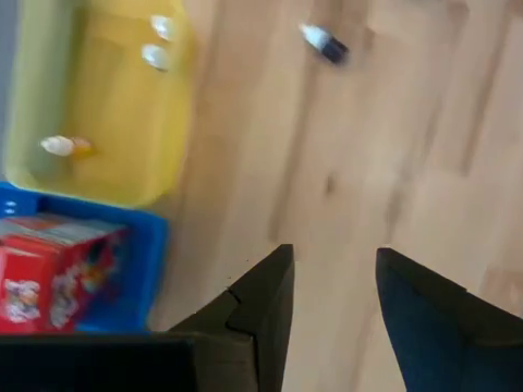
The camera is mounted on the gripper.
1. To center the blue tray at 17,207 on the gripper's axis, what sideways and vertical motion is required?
Left: 27.3cm, down: 6.0cm
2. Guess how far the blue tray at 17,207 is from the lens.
~32.0cm
